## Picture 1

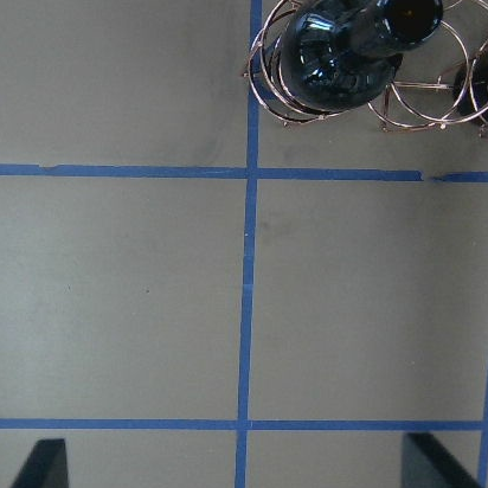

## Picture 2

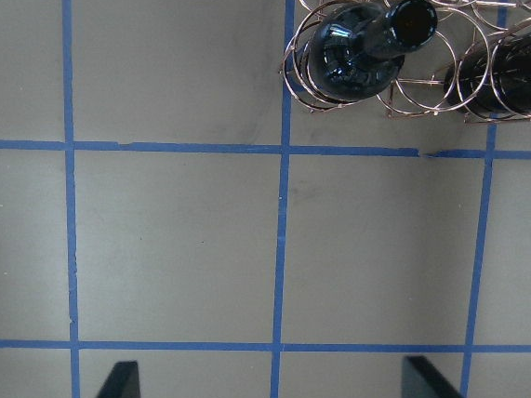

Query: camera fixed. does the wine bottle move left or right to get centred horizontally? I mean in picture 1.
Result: Left
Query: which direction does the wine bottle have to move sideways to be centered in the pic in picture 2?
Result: Left
